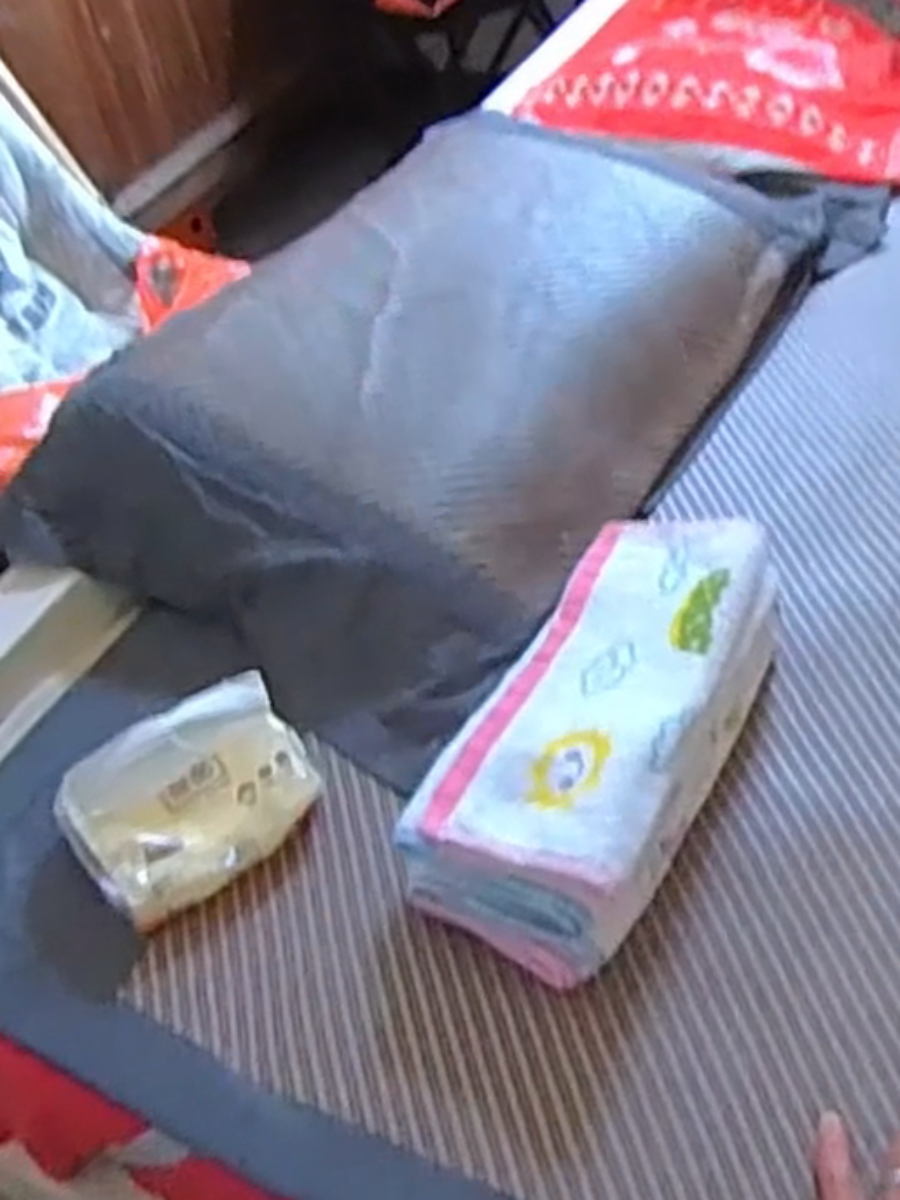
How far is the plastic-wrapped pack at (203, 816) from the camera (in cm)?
69.0
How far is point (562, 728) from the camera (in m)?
0.64
